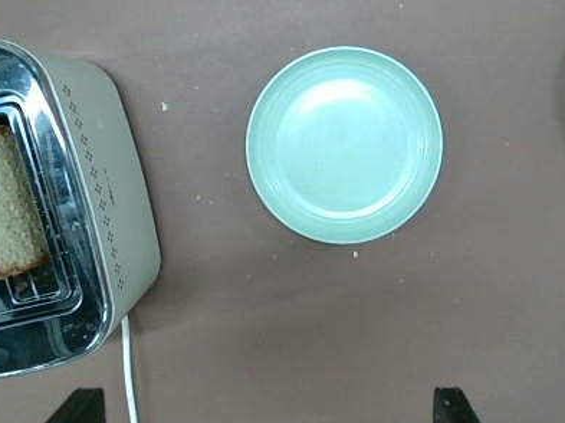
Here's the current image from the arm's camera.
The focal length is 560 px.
**Is the mint-green plate near (345, 131) narrow enough to fit between the fingers when they open to 0.09 m? Reply YES or NO.**
NO.

**Getting the mint-green plate near (345, 131) to the toaster means moving it which way on screen, right or left?**
left

**To get to the toaster, does the mint-green plate near (345, 131) need to travel up or down in the frame?**
down

